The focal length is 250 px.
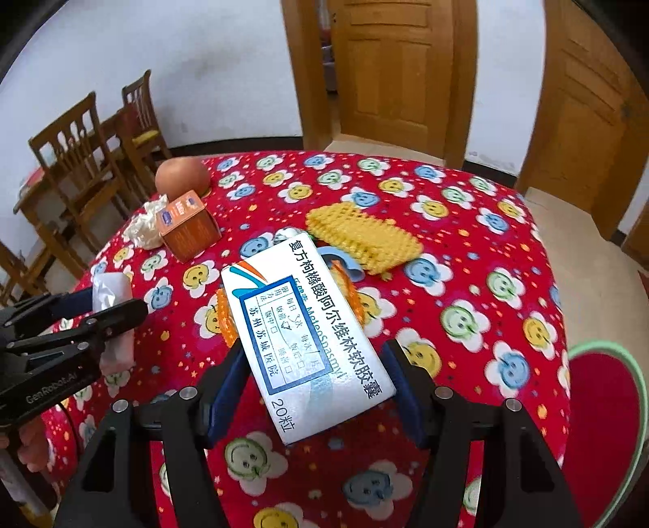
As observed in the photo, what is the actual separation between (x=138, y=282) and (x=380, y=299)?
0.23 m

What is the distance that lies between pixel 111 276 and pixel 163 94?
2200 millimetres

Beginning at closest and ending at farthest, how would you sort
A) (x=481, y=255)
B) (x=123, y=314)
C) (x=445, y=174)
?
1. (x=123, y=314)
2. (x=481, y=255)
3. (x=445, y=174)

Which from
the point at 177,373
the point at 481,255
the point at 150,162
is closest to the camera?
the point at 177,373

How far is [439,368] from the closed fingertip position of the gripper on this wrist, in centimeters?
7.8

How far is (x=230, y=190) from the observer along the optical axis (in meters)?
0.29

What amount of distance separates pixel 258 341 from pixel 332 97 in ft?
6.39

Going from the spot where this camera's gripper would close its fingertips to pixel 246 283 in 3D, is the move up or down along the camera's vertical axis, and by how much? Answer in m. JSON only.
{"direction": "up", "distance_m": 0.034}

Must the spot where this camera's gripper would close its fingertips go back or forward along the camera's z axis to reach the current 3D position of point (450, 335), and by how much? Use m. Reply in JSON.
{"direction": "forward", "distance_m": 0.020}

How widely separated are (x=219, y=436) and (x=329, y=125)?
1.80m

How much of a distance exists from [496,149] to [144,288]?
1.51m

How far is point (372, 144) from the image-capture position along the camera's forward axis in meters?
1.49

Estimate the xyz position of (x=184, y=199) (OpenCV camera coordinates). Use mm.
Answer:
(-130, -76, 210)

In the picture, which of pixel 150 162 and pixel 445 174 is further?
pixel 150 162

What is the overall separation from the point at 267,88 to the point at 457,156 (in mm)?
1173

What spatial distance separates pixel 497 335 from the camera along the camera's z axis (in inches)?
5.61

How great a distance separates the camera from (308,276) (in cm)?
10.8

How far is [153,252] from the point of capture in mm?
238

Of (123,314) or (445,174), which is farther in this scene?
(445,174)

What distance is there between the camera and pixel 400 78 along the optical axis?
1.07 meters

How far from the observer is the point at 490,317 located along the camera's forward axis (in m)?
0.15

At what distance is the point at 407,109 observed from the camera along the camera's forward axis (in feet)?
3.97

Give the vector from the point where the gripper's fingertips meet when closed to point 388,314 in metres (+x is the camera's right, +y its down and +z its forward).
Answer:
(0.047, -0.012, 0.036)

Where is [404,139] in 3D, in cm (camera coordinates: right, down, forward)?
(55.6, -89.6, 138.5)

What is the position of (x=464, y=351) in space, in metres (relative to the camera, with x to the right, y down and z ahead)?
(0.096, 0.049, 0.141)

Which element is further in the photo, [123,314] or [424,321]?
[424,321]

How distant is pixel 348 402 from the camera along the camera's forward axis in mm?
85
